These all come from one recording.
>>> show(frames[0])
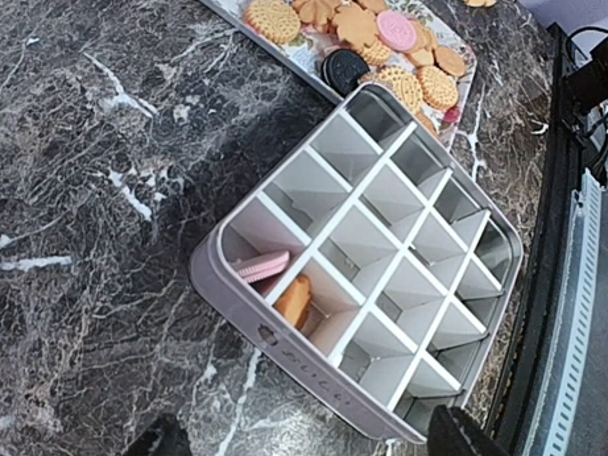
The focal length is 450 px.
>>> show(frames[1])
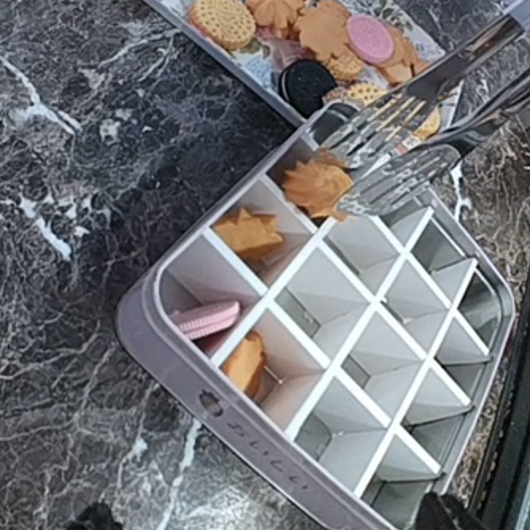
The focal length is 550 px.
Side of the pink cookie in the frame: right.
